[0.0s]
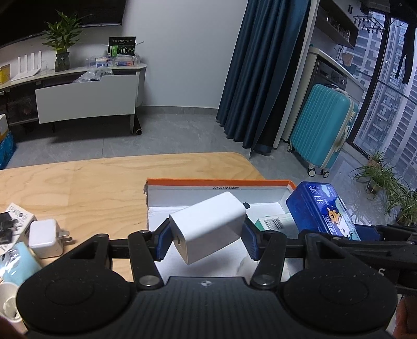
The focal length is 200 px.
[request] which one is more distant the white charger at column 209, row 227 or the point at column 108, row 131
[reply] the point at column 108, row 131
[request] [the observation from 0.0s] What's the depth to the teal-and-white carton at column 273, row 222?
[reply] 23.1 centimetres
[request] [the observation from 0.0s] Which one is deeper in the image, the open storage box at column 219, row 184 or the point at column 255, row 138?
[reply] the point at column 255, row 138
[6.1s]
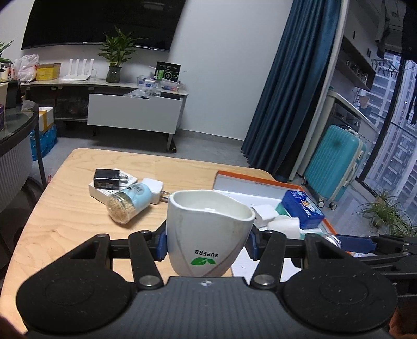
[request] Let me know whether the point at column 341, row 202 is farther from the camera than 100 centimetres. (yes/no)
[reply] yes
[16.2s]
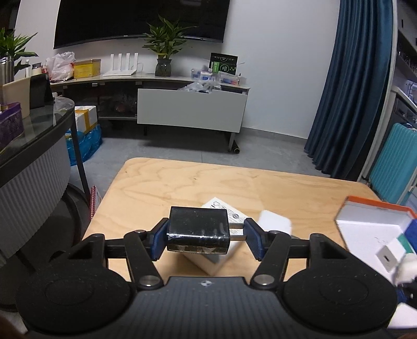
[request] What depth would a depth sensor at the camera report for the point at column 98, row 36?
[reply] 92.6 centimetres
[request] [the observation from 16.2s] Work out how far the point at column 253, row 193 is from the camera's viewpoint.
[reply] 29.0 centimetres
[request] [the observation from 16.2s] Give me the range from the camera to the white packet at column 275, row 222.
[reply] 20.4 centimetres
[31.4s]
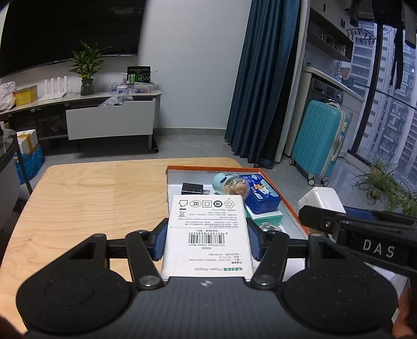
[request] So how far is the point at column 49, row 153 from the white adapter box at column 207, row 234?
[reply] 156.7 centimetres
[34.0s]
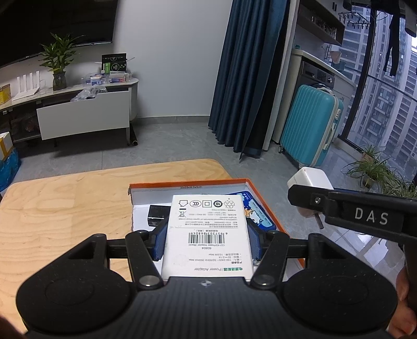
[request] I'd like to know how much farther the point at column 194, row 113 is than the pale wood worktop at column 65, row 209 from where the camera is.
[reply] 139.3 centimetres
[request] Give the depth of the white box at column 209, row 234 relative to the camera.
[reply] 12.5 centimetres
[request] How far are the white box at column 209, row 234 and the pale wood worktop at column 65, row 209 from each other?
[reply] 28.7 centimetres
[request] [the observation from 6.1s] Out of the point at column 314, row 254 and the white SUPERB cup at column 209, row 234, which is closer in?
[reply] the point at column 314, row 254
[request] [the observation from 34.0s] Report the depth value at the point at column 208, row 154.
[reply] 128.4 centimetres
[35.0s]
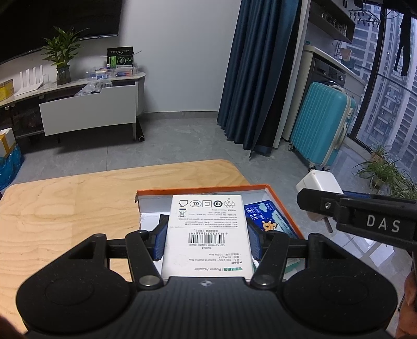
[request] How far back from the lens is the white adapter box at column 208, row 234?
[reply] 12.5 centimetres
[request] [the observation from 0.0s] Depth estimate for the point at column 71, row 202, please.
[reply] 22.9 centimetres
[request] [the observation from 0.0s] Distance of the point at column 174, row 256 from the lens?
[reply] 20.6 centimetres
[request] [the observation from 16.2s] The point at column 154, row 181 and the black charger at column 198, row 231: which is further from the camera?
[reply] the point at column 154, row 181
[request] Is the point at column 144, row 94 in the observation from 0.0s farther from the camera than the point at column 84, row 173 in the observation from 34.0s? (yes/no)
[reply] yes
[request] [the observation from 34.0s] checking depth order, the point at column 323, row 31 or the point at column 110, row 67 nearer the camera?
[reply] the point at column 110, row 67
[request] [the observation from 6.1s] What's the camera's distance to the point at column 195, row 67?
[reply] 135.8 centimetres
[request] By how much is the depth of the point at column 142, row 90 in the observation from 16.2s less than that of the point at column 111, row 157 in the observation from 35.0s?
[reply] 14.1 centimetres
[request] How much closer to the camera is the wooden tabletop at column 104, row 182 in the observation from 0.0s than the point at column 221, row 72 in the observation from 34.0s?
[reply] 106.4 centimetres
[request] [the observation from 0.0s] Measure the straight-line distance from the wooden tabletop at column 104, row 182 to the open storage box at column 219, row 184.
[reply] 17.7 centimetres
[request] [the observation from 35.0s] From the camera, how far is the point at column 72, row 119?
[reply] 82.4 centimetres
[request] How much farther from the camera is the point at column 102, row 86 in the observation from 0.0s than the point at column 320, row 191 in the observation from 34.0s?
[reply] 64.2 centimetres
